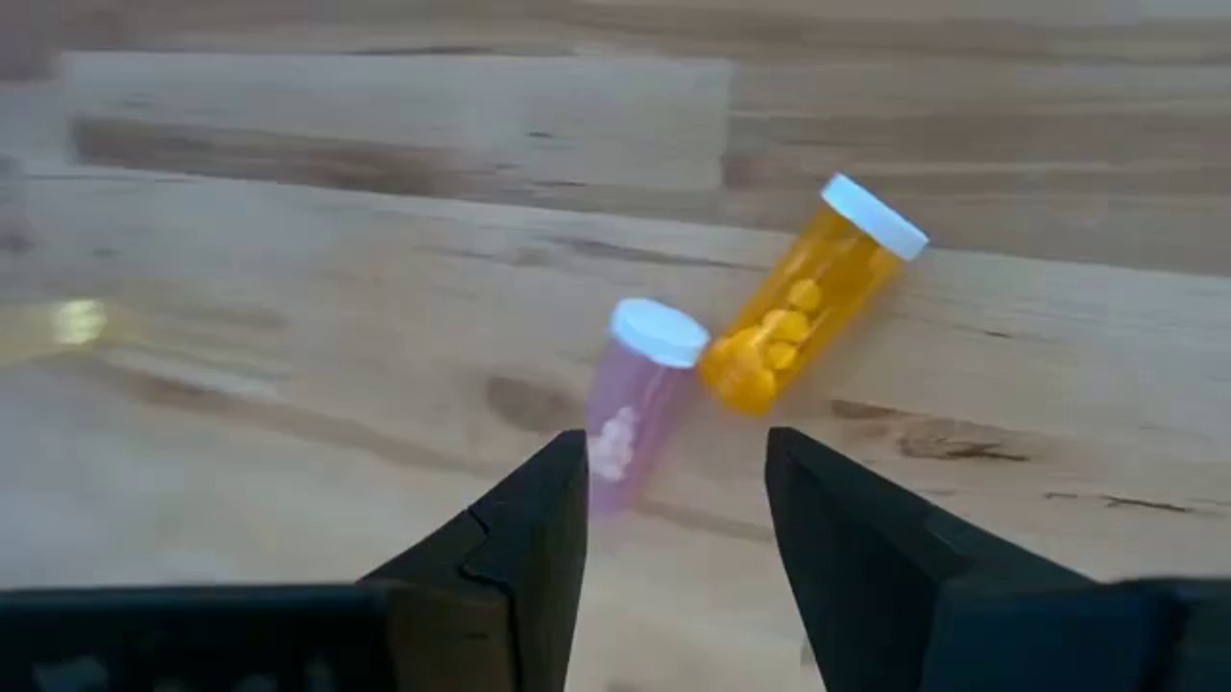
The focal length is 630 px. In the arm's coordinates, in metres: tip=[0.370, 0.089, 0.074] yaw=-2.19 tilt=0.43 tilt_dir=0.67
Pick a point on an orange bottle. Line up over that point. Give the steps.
Orange bottle: pixel (808, 298)
Spot straight below the gripper: (762, 364)
Error right in the image: about 0.009 m
Error up in the image: about 0.018 m
Image right, in the arm's axes = (cos(yaw), sin(yaw)) = (cos(-2.19), sin(-2.19)) = (-0.580, -0.814)
Image up, in the arm's axes = (-sin(yaw), cos(yaw)) = (0.814, -0.580)
Move = error right * image right + error up * image up = 0.009 * (-0.580, -0.814) + 0.018 * (0.814, -0.580) = (0.009, -0.018) m
Goal = tip + move = (0.370, 0.089) + (0.009, -0.018) = (0.379, 0.071) m
Distance to move = sqrt(0.009^2 + (-0.018)^2) = 0.02012 m
Lined up before the move (within 0.02 m)? 0.02012 >= 0.02, so no
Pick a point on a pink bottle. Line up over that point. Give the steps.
Pink bottle: pixel (635, 393)
Spot straight below the gripper: (762, 364)
Error right in the image: about -0.042 m
Error up in the image: about -0.017 m
Image right, in the arm's axes = (cos(yaw), sin(yaw)) = (cos(-2.19), sin(-2.19)) = (-0.580, -0.814)
Image up, in the arm's axes = (-sin(yaw), cos(yaw)) = (0.814, -0.580)
Move = error right * image right + error up * image up = -0.042 * (-0.580, -0.814) + (-0.017) * (0.814, -0.580) = (0.011, 0.044) m
Goal = tip + move = (0.370, 0.089) + (0.011, 0.044) = (0.381, 0.133) m
Distance to move = sqrt(0.011^2 + 0.044^2) = 0.045 m
Lined up before the move (within 0.02 m)? 0.045 >= 0.02, so no
